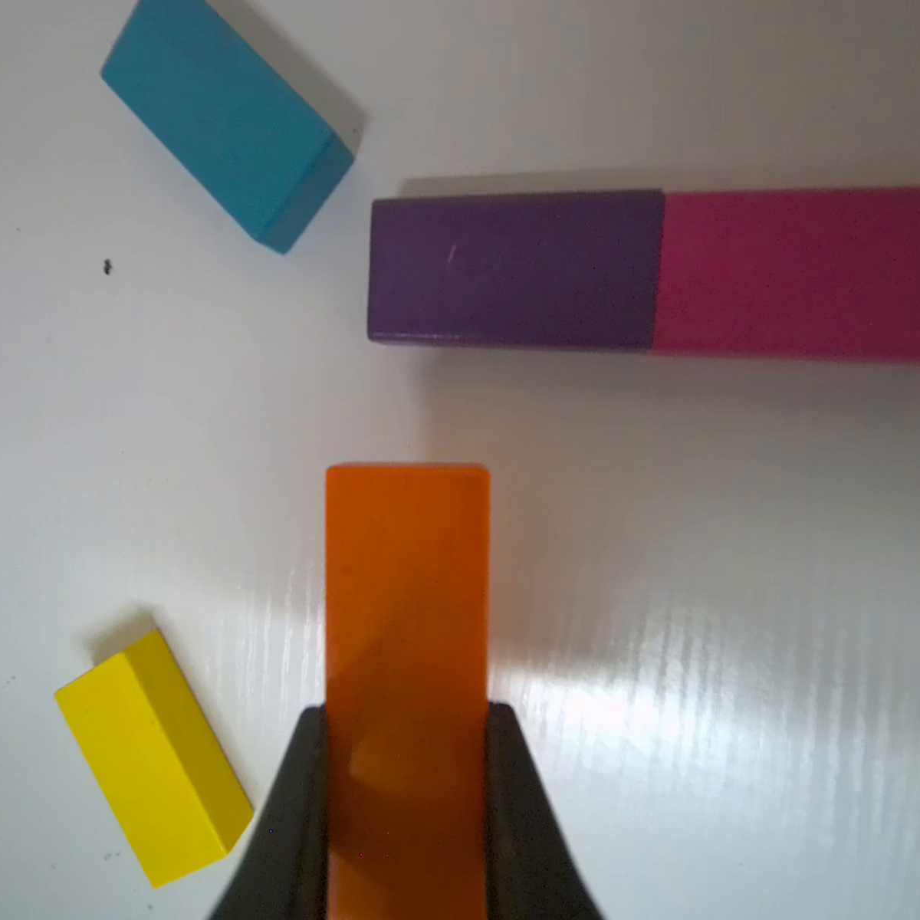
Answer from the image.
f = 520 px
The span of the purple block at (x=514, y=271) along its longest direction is 60 millimeters.
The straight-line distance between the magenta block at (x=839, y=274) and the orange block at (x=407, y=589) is 98 millimeters.
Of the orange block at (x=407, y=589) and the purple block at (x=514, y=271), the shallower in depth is the orange block.
